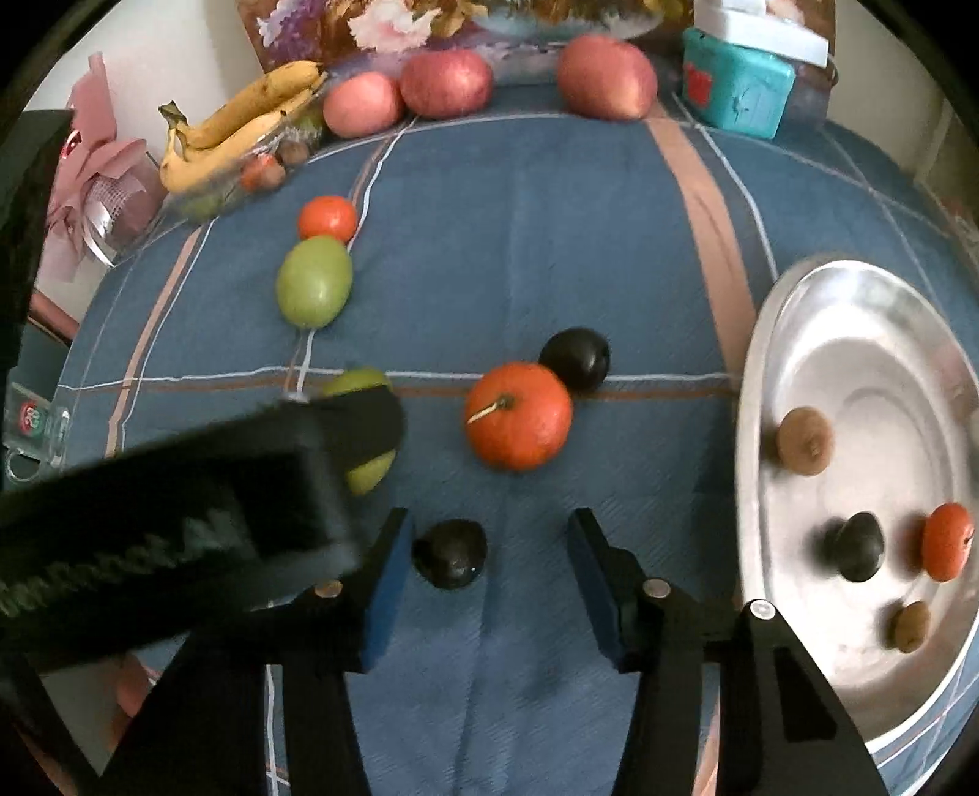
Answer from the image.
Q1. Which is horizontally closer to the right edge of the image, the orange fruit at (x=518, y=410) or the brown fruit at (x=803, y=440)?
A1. the brown fruit

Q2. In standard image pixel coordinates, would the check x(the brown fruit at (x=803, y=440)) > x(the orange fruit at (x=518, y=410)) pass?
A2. yes

